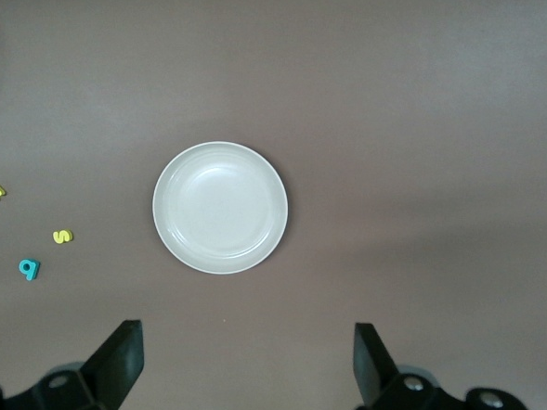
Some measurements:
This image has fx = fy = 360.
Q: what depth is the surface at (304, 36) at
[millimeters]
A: 508mm
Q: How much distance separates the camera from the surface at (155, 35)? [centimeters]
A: 51.0cm
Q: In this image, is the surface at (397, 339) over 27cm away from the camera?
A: yes
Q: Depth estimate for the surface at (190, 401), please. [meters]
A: 0.615m
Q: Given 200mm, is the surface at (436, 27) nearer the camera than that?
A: no
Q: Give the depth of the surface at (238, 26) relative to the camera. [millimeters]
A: 507mm
